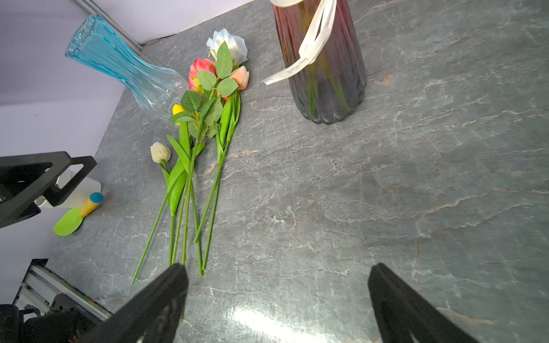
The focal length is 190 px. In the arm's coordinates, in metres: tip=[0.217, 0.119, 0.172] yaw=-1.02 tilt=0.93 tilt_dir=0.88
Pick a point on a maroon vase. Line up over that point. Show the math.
Maroon vase: pixel (328, 86)
Where the gripper would land: (330, 264)
Error right in the picture ≈ 0.028 m
Error up in the picture ≈ 0.180 m
Picture right, in the arm's axes = (cos(yaw), sin(yaw)) = (cos(-1.02), sin(-1.02)) = (0.523, -0.852)
Picture up, in the arm's axes = (-sin(yaw), cos(yaw)) = (0.852, 0.523)
Move = error right × picture right + error up × picture up = 0.028 × (0.523, -0.852) + 0.180 × (0.852, 0.523) = (0.168, 0.070) m
New position = tip + move = (0.217, 0.119) + (0.168, 0.070) = (0.385, 0.189) m
Distance to move = √(0.168² + 0.070²) = 0.182 m
Lined up to begin with (within 0.02 m)? 0.182 ≥ 0.02, so no
